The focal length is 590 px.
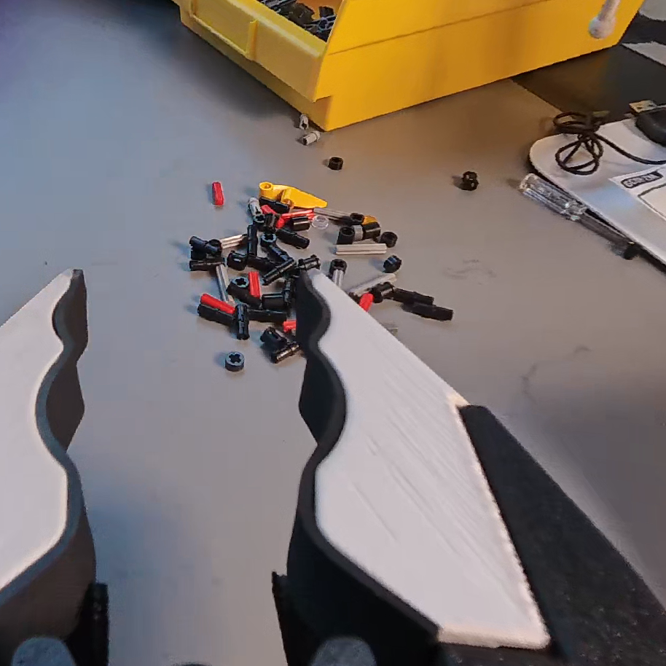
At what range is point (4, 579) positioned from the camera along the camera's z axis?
2.33 inches

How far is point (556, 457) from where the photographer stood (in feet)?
0.746

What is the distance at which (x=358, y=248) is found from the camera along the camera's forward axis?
281mm

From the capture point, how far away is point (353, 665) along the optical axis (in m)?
0.060

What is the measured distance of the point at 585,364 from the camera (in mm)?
262

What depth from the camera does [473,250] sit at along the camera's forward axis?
0.300 m
